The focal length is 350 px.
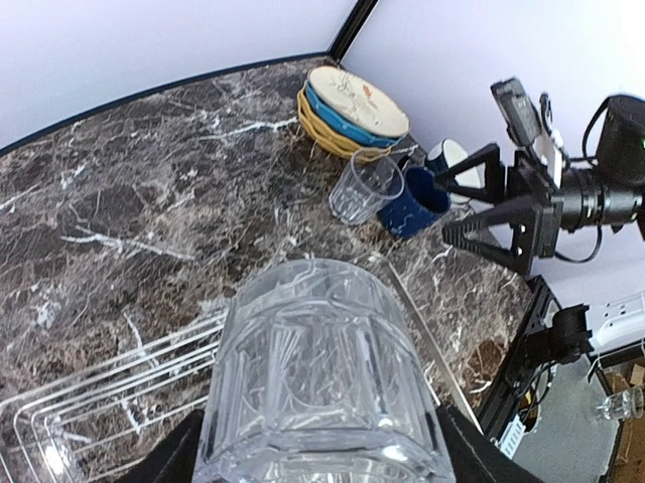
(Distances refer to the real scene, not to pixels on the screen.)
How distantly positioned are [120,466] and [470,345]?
51.0 cm

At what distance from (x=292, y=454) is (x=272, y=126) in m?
0.533

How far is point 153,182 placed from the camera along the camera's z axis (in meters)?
0.412

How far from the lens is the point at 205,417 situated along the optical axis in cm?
8.3

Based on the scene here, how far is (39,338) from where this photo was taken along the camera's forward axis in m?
0.276

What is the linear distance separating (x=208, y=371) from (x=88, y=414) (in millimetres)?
141

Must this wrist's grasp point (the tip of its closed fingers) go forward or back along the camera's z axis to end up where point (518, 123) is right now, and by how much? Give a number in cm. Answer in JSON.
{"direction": "forward", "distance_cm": 13.4}

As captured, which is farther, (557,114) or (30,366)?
(557,114)

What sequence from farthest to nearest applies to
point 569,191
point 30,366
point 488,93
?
point 488,93, point 30,366, point 569,191

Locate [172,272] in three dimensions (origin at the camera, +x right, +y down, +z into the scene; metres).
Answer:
(-0.162, 0.034, 0.374)

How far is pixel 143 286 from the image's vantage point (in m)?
0.353

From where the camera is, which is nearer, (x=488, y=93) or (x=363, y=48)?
(x=488, y=93)

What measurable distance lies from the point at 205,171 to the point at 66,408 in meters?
0.342

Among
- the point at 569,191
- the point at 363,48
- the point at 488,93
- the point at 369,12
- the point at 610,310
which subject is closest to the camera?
the point at 569,191

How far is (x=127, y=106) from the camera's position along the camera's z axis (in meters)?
0.445

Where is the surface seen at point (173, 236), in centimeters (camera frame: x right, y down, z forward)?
(-16.8, -0.7, 39.4)

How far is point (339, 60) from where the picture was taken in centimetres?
77.1

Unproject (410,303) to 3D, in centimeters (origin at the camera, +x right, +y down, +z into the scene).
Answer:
(14.2, 8.9, 49.1)

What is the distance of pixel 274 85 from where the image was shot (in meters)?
0.593

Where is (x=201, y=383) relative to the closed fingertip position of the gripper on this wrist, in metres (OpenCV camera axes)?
(-0.122, 0.095, 0.240)

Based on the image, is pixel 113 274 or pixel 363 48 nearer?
pixel 113 274

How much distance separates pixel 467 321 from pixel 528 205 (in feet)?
1.160

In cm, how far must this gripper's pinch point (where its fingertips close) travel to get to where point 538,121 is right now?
26.5

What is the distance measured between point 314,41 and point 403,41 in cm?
19.9

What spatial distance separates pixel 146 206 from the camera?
0.395 meters

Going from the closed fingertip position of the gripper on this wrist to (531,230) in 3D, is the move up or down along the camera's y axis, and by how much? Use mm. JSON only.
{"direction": "up", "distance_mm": 63}

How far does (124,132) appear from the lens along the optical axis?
0.426 metres
